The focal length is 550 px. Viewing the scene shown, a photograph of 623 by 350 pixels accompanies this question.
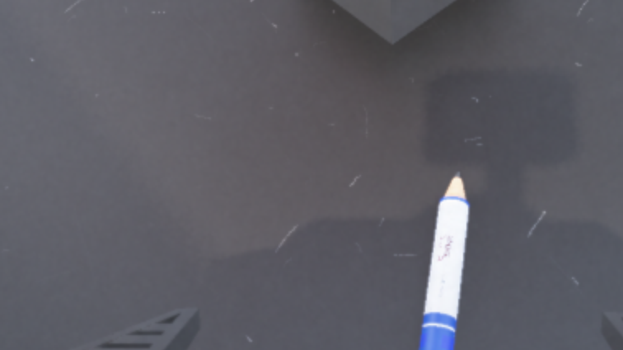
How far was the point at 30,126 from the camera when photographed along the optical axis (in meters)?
0.258

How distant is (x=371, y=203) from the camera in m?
0.210

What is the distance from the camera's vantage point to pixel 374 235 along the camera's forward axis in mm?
203

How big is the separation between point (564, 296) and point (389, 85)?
11.5cm

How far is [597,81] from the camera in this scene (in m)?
0.225

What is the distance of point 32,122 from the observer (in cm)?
25.9

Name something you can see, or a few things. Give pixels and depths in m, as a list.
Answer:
- pen (444, 283): 0.178 m

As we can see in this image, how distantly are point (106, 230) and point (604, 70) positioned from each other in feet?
0.708

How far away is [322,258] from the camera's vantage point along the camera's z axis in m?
0.202

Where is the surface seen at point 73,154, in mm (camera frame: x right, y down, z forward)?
(-97, -8, 246)

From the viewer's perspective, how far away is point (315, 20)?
0.883 ft

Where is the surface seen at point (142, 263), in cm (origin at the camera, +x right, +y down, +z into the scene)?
(-6.0, 3.2, 21.3)

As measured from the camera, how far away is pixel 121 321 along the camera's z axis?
0.662 ft
